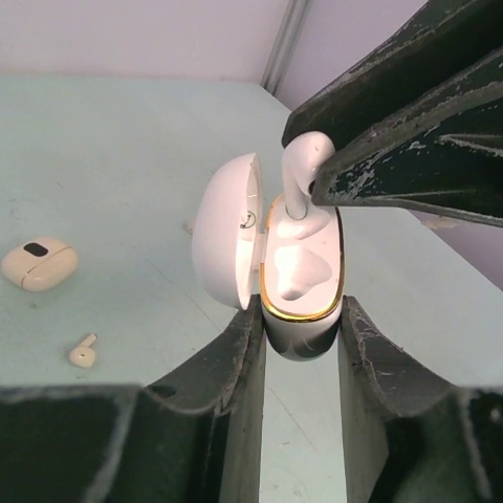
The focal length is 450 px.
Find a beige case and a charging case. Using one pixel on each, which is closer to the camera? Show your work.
Beige case: at (41, 262), depth ≈ 36.6 cm
Charging case: at (290, 250), depth ≈ 12.7 cm
Depths: 12.7 < 36.6
Closer: charging case
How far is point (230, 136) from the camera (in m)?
0.693
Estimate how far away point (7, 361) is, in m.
0.320
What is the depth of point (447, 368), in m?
0.504
